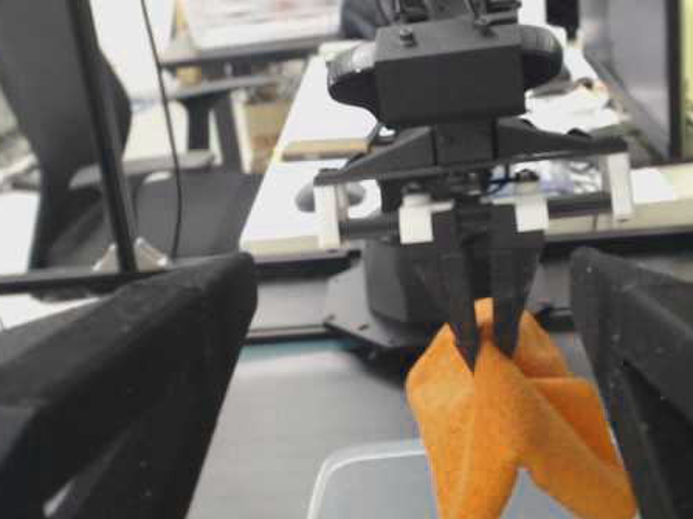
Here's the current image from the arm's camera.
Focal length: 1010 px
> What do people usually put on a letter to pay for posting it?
A stamp
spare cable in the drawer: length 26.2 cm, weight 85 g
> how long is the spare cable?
26.2 cm
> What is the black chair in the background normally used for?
It's for sitting on, usually while working at a desk.
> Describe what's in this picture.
A black robot gripper pinches an orange cloth above a grey work surface, with a cluttered desk and an office chair behind it and dark gripper fingers at both sides of the view.
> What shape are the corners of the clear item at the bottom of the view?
Rounded
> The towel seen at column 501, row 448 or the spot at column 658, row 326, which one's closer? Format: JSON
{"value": "spot at column 658, row 326"}
